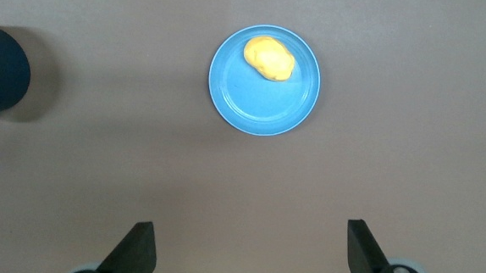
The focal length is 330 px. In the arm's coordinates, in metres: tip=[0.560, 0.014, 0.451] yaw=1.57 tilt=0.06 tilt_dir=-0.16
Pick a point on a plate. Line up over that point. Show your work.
Plate: pixel (262, 107)
Where the gripper would land: (267, 97)
Offset right in the image ≈ -0.008 m
Offset up in the image ≈ -0.019 m
Image right, in the arm's axes = (cos(yaw), sin(yaw)) = (cos(1.57), sin(1.57)) = (0.001, 1.000)
Image up, in the arm's axes = (-sin(yaw), cos(yaw)) = (-1.000, 0.001)
Move = offset right × image right + offset up × image up = -0.008 × (0.001, 1.000) + (-0.019) × (-1.000, 0.001) = (0.019, -0.008) m
Target = tip + move = (0.560, 0.014) + (0.019, -0.008) = (0.579, 0.006) m
Length of the move = √(0.019² + (-0.008)²) = 0.021 m
Lined up to begin with (within 0.02 m)? 0.021 ≥ 0.02, so no
